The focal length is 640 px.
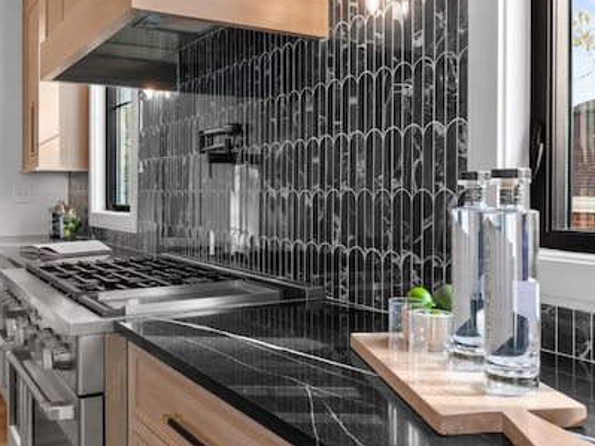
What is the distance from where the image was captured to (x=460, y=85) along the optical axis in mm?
1382

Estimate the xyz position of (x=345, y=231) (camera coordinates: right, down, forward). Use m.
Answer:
(0.13, 0.02, 1.73)

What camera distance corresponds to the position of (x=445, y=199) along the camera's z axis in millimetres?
1413

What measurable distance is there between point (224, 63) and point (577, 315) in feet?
5.15

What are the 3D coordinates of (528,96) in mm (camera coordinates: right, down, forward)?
(484, -266, 1348)

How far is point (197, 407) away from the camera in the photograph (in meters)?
1.15

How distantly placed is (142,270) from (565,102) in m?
1.47

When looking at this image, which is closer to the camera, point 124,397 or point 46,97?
point 124,397

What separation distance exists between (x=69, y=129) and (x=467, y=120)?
3351 mm

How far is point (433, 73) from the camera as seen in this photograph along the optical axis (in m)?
1.45

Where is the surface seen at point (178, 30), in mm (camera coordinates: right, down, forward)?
(-362, -583, 1913)

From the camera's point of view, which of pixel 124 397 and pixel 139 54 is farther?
pixel 139 54

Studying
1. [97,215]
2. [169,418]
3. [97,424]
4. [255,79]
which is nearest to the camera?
[169,418]

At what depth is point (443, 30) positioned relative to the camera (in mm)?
1421

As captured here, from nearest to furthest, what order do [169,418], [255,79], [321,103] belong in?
[169,418], [321,103], [255,79]

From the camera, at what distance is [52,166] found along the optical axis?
160 inches

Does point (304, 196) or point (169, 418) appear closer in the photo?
point (169, 418)

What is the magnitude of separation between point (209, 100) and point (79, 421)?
4.43 feet

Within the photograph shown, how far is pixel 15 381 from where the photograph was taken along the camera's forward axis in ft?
7.20

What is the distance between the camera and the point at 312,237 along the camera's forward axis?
1855 mm

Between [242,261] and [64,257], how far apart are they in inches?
45.0

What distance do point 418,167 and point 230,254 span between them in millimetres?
993

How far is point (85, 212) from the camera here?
4.26 meters
